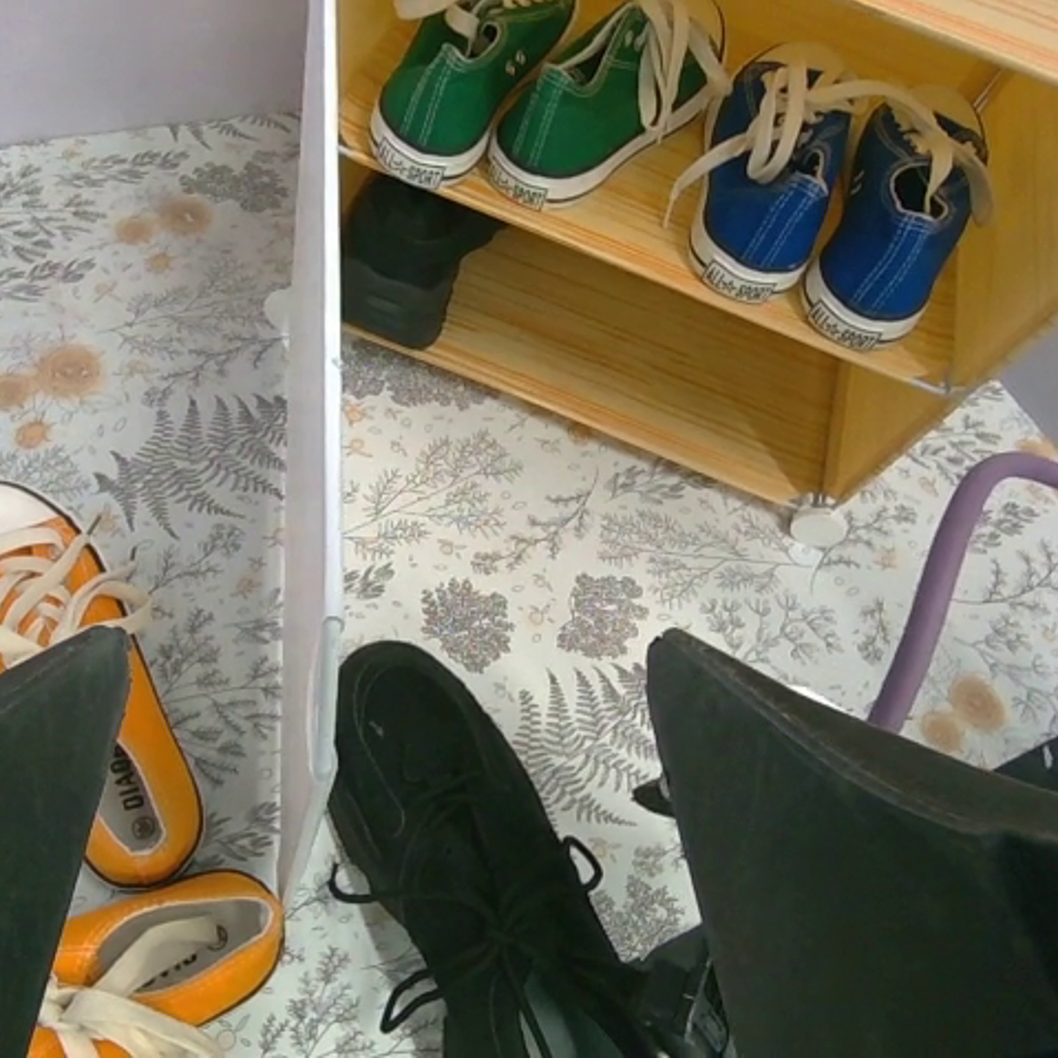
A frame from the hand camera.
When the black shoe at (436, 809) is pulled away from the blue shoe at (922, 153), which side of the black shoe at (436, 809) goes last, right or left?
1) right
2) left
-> 1)
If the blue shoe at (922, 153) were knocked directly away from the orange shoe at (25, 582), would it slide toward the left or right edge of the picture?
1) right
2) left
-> 1)
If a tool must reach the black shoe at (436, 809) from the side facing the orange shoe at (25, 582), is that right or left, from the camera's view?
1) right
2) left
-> 2)
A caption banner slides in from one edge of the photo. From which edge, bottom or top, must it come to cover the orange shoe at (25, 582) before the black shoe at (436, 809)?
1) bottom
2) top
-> 2)
